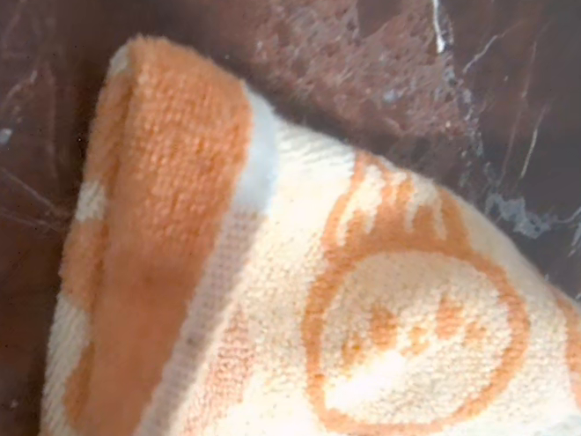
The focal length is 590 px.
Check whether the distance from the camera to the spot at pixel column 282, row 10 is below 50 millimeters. No
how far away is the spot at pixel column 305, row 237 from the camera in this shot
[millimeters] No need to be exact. 122 millimeters
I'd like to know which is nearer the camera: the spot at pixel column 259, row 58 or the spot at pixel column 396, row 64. The spot at pixel column 259, row 58
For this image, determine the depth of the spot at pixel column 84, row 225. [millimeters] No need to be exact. 97 millimeters
